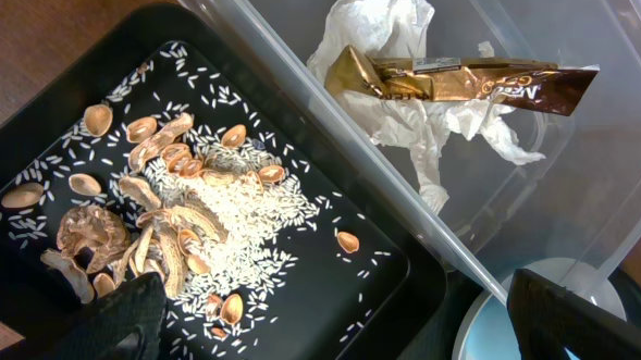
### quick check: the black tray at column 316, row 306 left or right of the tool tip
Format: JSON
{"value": "left"}

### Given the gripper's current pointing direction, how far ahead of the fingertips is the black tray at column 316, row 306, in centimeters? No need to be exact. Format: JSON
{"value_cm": 12}

